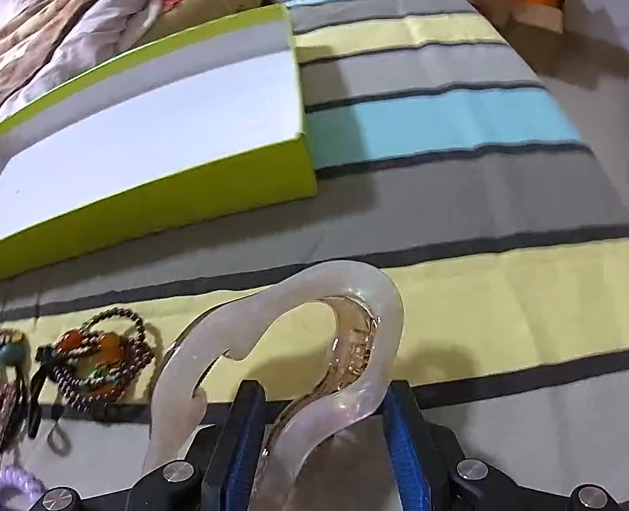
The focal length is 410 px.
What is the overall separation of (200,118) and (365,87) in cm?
9.6

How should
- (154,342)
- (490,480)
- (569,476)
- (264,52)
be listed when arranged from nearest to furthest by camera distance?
(490,480)
(569,476)
(154,342)
(264,52)

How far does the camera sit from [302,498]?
11.0cm

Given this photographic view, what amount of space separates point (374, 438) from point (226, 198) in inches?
4.41

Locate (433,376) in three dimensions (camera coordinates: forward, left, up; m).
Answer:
(0.124, -0.038, -0.038)

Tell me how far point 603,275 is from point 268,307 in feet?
0.41

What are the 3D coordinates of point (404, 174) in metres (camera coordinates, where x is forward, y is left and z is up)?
(0.173, -0.038, 0.035)

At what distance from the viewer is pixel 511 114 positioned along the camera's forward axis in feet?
0.60

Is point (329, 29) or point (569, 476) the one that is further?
point (329, 29)

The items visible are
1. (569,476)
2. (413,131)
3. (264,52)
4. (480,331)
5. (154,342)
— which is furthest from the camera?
(264,52)

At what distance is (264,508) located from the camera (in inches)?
4.32

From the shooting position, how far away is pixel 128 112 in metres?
0.25

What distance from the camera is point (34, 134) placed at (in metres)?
0.27

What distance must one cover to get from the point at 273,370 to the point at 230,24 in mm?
224

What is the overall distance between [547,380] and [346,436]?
0.07 m

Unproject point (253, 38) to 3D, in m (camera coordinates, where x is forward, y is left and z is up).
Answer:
(0.247, 0.041, 0.146)

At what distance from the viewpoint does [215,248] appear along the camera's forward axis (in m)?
0.17

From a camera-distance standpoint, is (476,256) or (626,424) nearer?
(626,424)

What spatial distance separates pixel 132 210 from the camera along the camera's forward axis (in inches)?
6.60

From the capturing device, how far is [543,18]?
2.589 feet

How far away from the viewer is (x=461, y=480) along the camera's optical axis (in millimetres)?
68

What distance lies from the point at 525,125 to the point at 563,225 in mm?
62

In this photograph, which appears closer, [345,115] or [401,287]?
[401,287]
